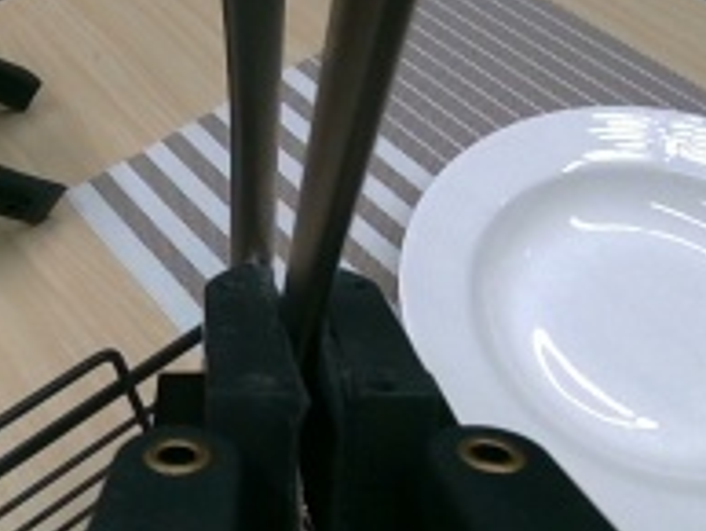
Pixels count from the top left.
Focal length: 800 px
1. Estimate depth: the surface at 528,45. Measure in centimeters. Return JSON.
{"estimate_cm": 47.1}
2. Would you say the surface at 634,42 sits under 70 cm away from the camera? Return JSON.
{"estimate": true}
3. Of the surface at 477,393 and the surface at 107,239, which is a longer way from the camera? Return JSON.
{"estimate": "surface at 107,239"}
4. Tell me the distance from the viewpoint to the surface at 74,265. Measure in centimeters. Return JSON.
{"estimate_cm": 36.3}
